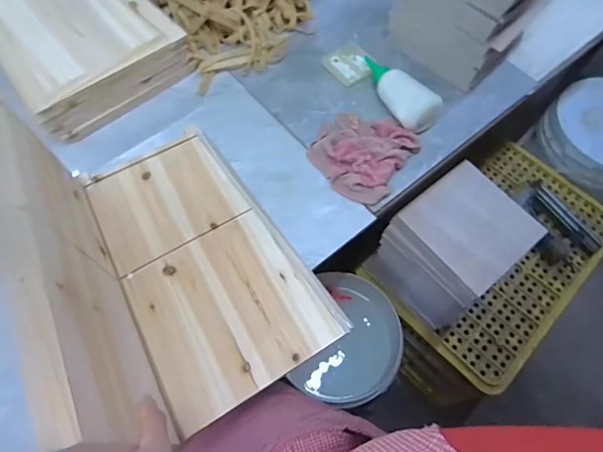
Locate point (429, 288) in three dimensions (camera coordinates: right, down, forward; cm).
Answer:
(23.4, 11.5, 79.7)

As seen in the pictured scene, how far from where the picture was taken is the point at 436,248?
0.725 m

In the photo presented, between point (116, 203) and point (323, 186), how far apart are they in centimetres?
28.3

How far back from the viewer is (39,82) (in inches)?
23.67

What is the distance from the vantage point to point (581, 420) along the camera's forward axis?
116.8cm

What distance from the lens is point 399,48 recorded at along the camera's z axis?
0.750 metres

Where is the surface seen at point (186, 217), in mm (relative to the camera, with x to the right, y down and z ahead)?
(-153, -12, 573)

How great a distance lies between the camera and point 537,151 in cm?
125.7

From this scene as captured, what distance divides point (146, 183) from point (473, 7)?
1.712ft

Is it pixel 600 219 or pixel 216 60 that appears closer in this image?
pixel 216 60

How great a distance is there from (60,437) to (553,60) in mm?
866

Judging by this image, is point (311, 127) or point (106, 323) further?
point (311, 127)

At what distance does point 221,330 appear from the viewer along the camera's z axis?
51.0 cm

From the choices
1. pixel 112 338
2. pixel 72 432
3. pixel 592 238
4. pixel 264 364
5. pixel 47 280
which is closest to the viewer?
pixel 72 432

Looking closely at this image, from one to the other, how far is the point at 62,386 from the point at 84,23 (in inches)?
22.47

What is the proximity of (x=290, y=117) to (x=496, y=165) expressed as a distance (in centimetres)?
72.0

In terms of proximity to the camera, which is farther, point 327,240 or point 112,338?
point 327,240

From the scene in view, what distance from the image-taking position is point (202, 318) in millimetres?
515

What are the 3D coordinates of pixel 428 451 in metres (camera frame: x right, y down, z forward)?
(0.081, 0.144, 0.280)

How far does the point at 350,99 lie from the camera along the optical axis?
69.5cm

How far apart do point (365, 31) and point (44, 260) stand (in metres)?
0.650

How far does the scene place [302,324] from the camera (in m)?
0.517

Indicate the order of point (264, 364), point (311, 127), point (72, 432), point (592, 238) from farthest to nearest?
point (592, 238)
point (311, 127)
point (264, 364)
point (72, 432)
